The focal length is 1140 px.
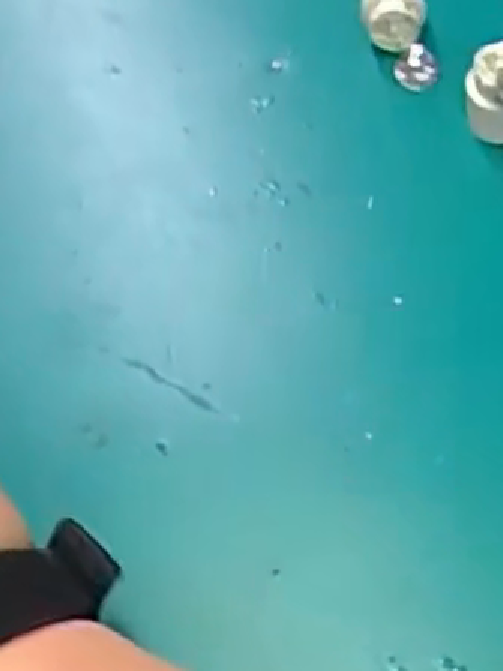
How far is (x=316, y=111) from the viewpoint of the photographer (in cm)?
39.5

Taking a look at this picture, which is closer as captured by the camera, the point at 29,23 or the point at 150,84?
the point at 150,84

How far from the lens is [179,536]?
1.049ft

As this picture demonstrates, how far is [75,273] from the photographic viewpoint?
364mm

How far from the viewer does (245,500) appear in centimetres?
32.4

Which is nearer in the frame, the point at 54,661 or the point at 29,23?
the point at 54,661

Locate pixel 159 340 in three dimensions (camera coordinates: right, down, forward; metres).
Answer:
(-0.028, 0.002, 0.353)

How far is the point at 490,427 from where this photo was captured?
0.325m

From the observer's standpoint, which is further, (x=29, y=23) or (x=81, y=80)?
(x=29, y=23)

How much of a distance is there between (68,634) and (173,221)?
163 mm

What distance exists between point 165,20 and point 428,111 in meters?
0.104

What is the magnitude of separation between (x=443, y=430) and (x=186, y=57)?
0.562 feet

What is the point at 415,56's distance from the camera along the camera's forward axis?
15.76 inches

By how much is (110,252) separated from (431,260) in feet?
0.335

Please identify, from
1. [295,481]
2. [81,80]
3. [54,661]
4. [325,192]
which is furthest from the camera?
[81,80]

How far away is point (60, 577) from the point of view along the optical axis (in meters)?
0.271

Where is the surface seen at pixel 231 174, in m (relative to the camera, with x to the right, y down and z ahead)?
(-0.006, -0.053, 0.386)

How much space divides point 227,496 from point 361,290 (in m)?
0.077

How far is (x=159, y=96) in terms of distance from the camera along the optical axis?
0.408 m

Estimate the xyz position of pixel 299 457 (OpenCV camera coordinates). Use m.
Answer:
(0.014, 0.035, 0.328)

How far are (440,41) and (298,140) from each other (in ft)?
0.205

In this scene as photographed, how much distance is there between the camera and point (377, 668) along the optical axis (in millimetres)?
293

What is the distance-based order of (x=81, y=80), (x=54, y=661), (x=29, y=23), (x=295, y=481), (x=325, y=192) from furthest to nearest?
(x=29, y=23) → (x=81, y=80) → (x=325, y=192) → (x=295, y=481) → (x=54, y=661)
